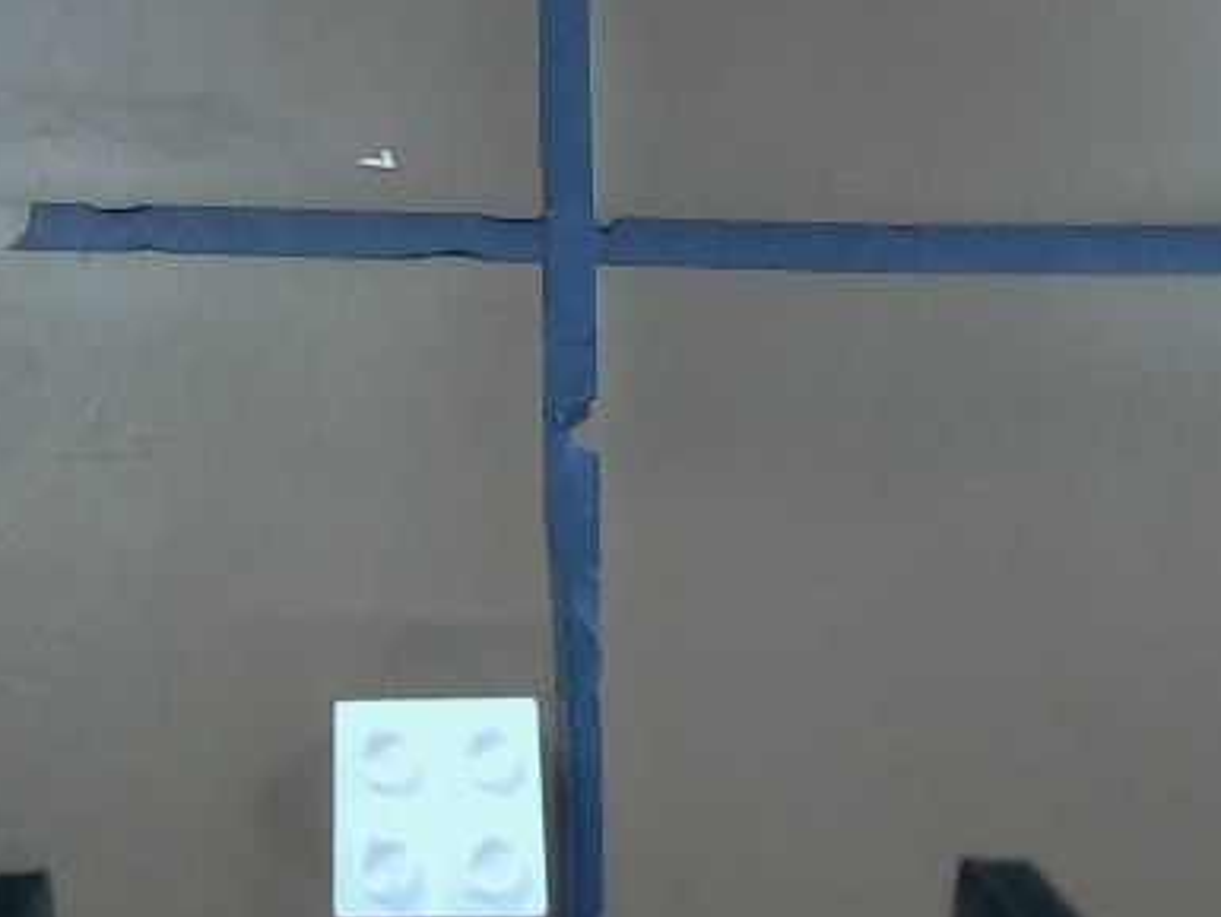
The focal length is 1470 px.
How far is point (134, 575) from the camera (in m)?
0.254
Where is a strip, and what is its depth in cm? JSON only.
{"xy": [58, 226], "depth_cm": 27.9}
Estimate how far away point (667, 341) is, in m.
0.267
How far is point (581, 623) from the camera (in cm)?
24.8
